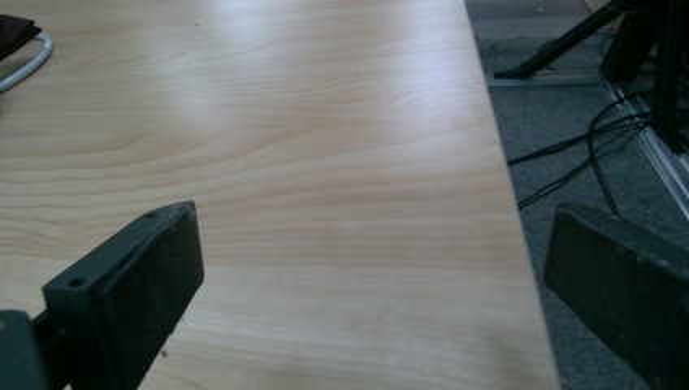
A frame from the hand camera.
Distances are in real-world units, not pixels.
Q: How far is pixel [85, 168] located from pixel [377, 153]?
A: 0.166 m.
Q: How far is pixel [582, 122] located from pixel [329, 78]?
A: 1.165 m.
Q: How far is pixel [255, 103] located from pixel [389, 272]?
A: 0.139 m.
